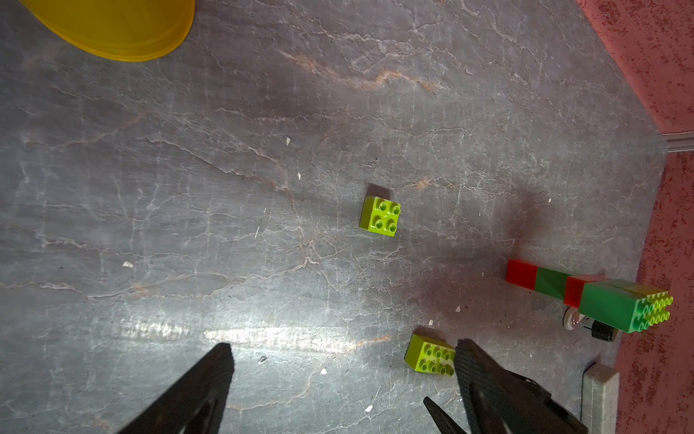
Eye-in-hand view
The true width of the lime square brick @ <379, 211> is 0.036 m.
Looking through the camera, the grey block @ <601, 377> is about 0.499 m away.
